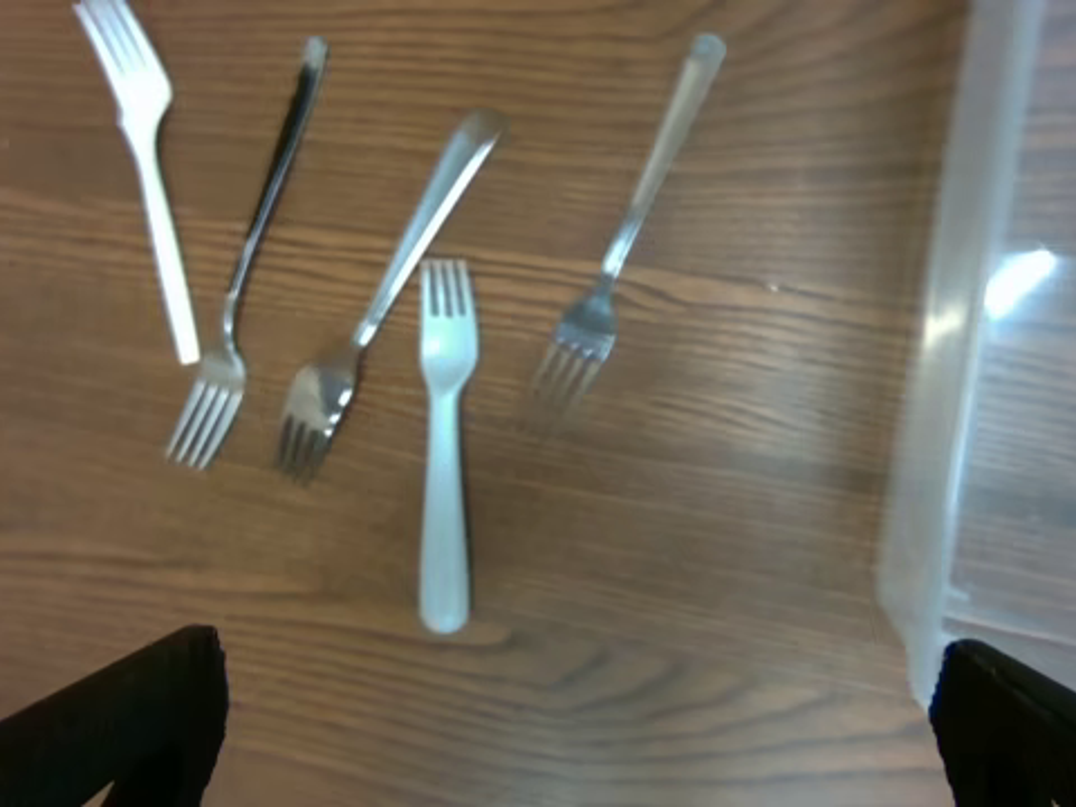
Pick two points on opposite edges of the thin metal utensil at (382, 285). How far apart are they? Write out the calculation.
Physical span ~ 18.2 cm
Edges: (281, 469), (479, 110)
Span in pixels = sqrt((479 - 281)**2 + (469 - 110)**2) = 410 px
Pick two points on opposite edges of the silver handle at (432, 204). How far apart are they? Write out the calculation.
Physical span ~ 9.7 cm
Edges: (372, 298), (492, 111)
Span in pixels = sqrt((492 - 372)**2 + (298 - 111)**2) = 222 px
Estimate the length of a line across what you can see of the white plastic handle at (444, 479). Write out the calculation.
Physical span ~ 10.2 cm
Edges: (444, 397), (444, 633)
Span in pixels = 633 - 397 = 236 px
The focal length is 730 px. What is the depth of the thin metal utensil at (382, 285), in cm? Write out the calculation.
Depth = focal length * physical span / span in pixels = 730 * 18.2 / 410 = 32.4 cm
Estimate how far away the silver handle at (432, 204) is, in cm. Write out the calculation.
Depth = focal length * physical span / span in pixels = 730 * 9.7 / 222 = 31.9 cm
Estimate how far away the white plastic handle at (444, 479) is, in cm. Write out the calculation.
Depth = focal length * physical span / span in pixels = 730 * 10.2 / 236 = 31.6 cm
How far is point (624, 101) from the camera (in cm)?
30.7
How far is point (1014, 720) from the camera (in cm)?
7.8
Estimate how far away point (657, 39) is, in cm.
30.6
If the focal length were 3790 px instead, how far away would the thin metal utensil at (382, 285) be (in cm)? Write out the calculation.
Depth = focal length * physical span / span in pixels = 3790 * 18.2 / 410 = 168.2 cm
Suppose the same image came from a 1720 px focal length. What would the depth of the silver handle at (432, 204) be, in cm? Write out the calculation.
Depth = focal length * physical span / span in pixels = 1720 * 9.7 / 222 = 75.2 cm
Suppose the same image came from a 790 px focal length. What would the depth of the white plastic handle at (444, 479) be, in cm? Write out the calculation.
Depth = focal length * physical span / span in pixels = 790 * 10.2 / 236 = 34.1 cm
